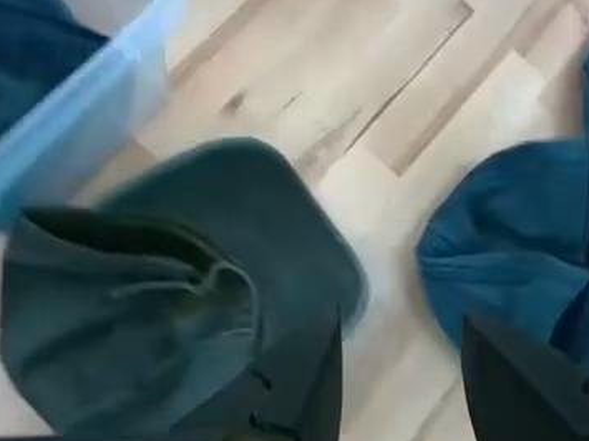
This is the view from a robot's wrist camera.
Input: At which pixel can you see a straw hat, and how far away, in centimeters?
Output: Can't see any straw hat.
